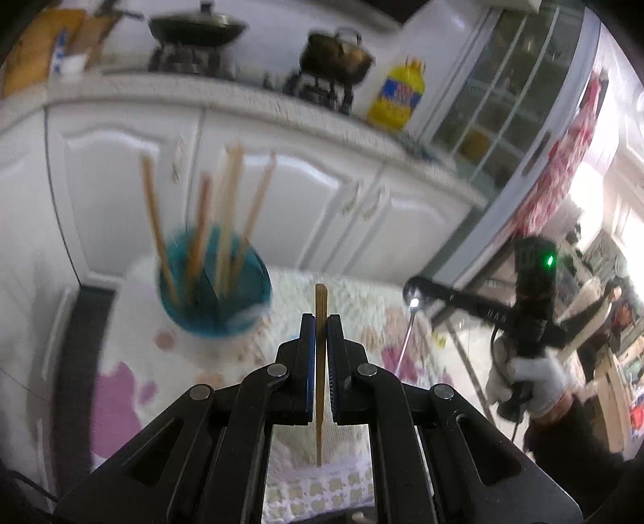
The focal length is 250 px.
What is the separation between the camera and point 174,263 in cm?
23.6

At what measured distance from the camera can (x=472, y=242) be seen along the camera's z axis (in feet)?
2.628

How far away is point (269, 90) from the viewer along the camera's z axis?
17.77 inches

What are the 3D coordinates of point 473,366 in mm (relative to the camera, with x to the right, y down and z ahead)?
(964, 638, 1223)

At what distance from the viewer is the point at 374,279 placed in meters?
0.960

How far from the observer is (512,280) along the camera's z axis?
3.536 feet

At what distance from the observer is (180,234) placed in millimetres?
231

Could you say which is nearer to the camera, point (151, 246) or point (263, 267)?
point (263, 267)

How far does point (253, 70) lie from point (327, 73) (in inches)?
15.85

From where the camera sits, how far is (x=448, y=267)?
896mm

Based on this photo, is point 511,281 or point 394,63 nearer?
point 394,63

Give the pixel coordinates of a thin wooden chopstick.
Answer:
[320,363]

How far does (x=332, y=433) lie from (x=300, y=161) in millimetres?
533

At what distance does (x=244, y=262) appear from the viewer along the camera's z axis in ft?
0.909

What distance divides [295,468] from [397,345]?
291 millimetres

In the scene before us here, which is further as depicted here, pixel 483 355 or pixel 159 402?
pixel 483 355

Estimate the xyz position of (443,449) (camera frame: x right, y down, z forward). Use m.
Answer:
(0.034, 0.051, 0.047)

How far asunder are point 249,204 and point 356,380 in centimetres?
57.5

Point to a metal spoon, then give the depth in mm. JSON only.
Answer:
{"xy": [411, 300], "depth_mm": 272}
